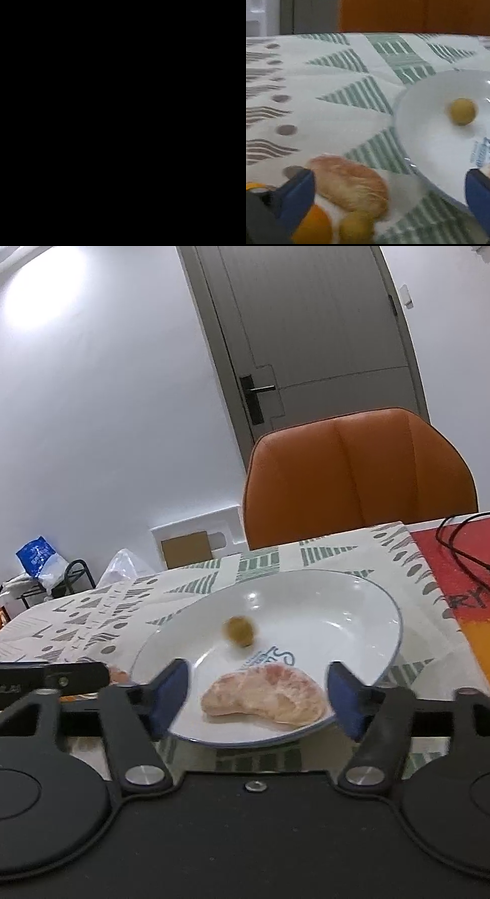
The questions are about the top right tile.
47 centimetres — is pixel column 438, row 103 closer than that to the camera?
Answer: yes
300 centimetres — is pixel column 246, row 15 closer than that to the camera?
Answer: yes
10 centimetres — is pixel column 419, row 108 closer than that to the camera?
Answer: no
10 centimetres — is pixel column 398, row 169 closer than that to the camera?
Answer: no
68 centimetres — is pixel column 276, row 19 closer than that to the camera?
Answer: no
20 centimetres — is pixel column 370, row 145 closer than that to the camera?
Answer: no
